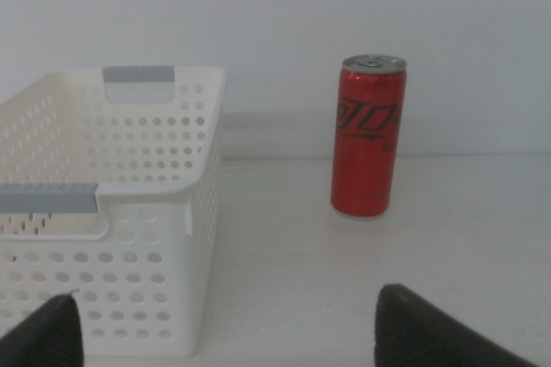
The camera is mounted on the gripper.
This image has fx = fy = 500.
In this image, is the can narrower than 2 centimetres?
no
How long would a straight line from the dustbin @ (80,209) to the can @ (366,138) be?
27.7 centimetres
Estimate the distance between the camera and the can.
43.8 centimetres
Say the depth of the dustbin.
25.8 centimetres
